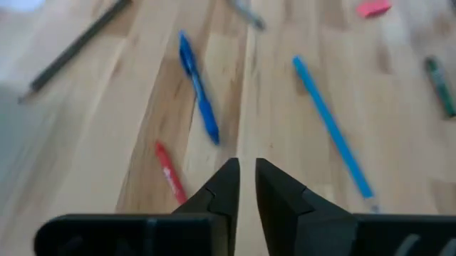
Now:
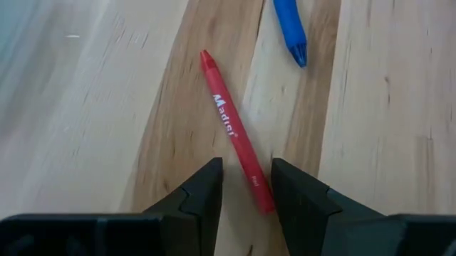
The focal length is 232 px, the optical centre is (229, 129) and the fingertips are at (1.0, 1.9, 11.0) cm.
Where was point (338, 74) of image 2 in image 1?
[241, 145]
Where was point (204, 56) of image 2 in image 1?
[157, 146]
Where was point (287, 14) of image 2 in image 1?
[207, 114]
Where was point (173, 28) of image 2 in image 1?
[137, 126]
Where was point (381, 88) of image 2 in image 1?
[268, 152]
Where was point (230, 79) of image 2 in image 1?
[174, 155]
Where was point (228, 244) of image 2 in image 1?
out of view
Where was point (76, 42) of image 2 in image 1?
[75, 133]
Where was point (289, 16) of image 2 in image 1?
[208, 115]
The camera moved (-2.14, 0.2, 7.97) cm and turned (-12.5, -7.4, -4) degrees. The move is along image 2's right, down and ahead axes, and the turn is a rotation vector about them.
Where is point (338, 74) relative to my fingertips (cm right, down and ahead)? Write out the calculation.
In image 1: (241, 145)
Lens distortion: small
Without the rotation = (241, 145) rotated by (12.5, 7.4, 4) degrees = (272, 96)
Parallax in x = 272 - 338 = -66 px
Pixels from centre = 272 - 229 = 43 px
Depth = (focal length * move right - pixels from centre * move ahead) / parallax = (232 * (-2.14) - 43 * 7.97) / (-66) = (-496.48 - 342.71) / (-66) = -839.19 / (-66) = 12.7 cm
Right of the camera = (x - centre x) * depth / focal length = (338 - 229) * 12.7 / 232 = 6.0 cm
Down from the camera = (y - centre y) * depth / focal length = (74 - 129) * 12.7 / 232 = -3.0 cm
From the fingertips = (right, down, depth) - fingertips = (6.0, -3.0, 12.7) - (1.0, 1.9, 11.0) = (5.0, -4.9, 1.7) cm
If I closed now, would that point be between the fingertips? no
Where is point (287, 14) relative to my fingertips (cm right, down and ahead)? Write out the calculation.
In image 1: (207, 114)
Lens distortion: small
Without the rotation = (207, 114) rotated by (12.5, 7.4, 4) degrees = (240, 61)
Parallax in x = 240 - 287 = -47 px
Pixels from centre = 240 - 229 = 11 px
Depth = (focal length * move right - pixels from centre * move ahead) / parallax = (232 * (-2.14) - 11 * 7.97) / (-47) = (-496.48 - 87.67) / (-47) = -584.15 / (-47) = 12.4 cm
Right of the camera = (x - centre x) * depth / focal length = (287 - 229) * 12.4 / 232 = 3.1 cm
Down from the camera = (y - centre y) * depth / focal length = (14 - 129) * 12.4 / 232 = -6.1 cm
From the fingertips = (right, down, depth) - fingertips = (3.1, -6.1, 12.4) - (1.0, 1.9, 11.0) = (2.1, -8.0, 1.4) cm
If I closed now, would that point be between the fingertips? no
